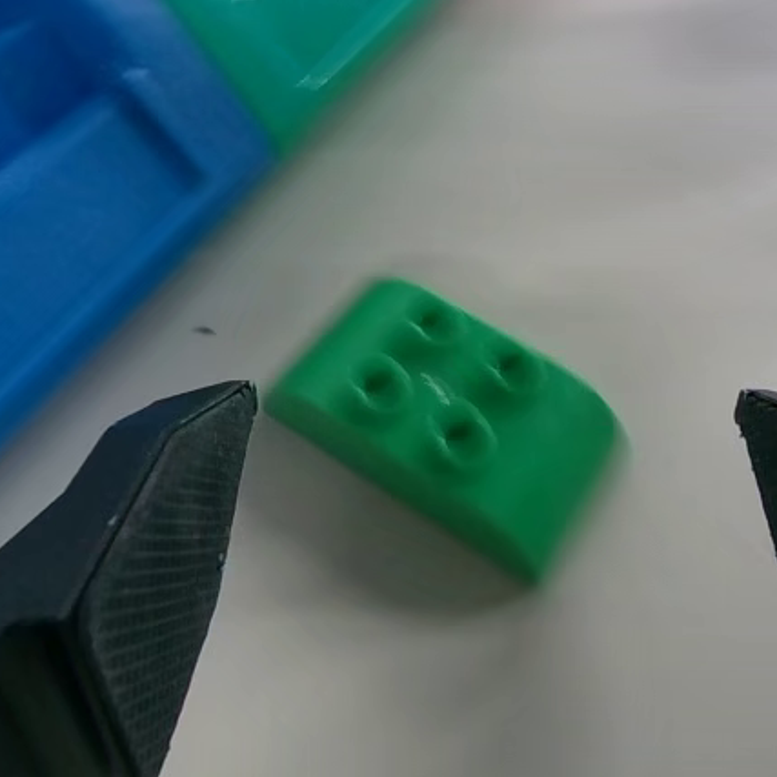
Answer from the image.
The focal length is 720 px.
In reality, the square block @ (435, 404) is 36 mm wide.
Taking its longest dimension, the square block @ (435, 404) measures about 58 mm.
